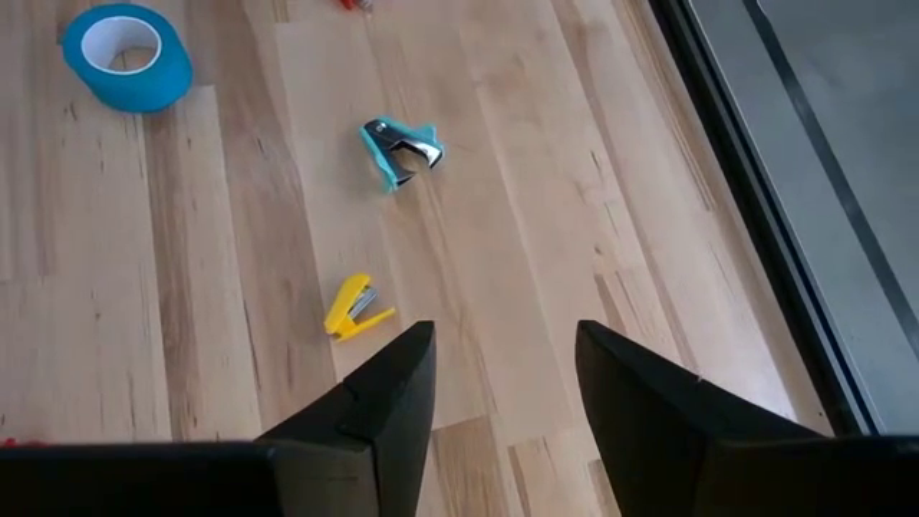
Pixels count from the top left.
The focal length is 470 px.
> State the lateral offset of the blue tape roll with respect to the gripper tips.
left: 9.0 inches
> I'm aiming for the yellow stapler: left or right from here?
left
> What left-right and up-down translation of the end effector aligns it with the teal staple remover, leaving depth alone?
left: 2.5 inches, up: 1.0 inches
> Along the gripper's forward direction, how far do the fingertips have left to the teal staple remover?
8.7 inches
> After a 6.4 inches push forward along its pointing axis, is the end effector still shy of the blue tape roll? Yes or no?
yes
